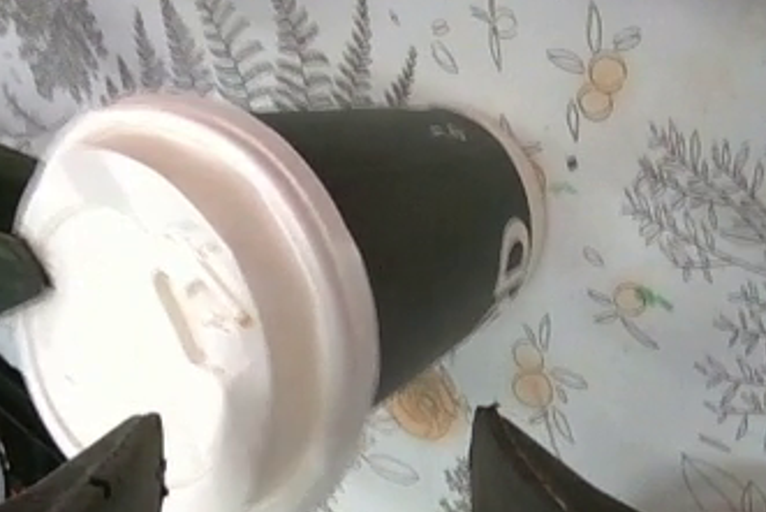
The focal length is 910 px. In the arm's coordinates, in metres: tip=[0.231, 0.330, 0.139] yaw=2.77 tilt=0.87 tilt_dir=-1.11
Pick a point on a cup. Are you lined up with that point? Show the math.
Cup: pixel (260, 272)
Where the gripper would land, going straight down: (630, 275)
Error right in the image ≈ -0.014 m
Error up in the image ≈ 0.025 m
Image right, in the arm's axes = (cos(yaw), sin(yaw)) = (cos(2.77), sin(2.77)) = (-0.932, 0.363)
Image up, in the arm's axes = (-sin(yaw), cos(yaw)) = (-0.363, -0.932)
Move = error right × image right + error up × image up = -0.014 × (-0.932, 0.363) + 0.025 × (-0.363, -0.932) = (0.004, -0.028) m
Target = tip + move = (0.231, 0.330) + (0.004, -0.028) = (0.235, 0.302) m
Distance to move = √(0.004² + (-0.028)²) = 0.028 m
Lined up (within 0.02 m)? 0.028 ≥ 0.02, so no
